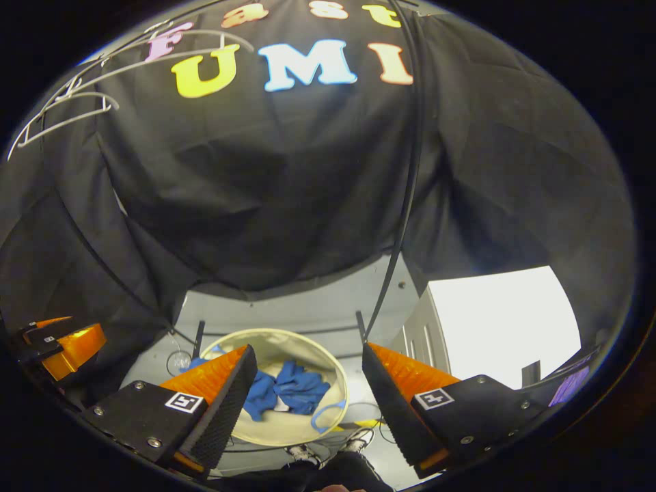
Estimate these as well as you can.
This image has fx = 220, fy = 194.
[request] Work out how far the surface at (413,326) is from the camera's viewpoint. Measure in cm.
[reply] Somewhere near 51.7 centimetres.
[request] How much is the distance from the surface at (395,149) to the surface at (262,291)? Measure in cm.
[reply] Best guess: 98.5 centimetres.
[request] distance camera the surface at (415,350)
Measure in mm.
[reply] 477 millimetres or so.
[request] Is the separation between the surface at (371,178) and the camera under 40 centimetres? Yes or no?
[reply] No
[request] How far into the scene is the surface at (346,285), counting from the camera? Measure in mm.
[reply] The depth is 1073 millimetres.
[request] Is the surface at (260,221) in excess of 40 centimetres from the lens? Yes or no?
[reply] Yes
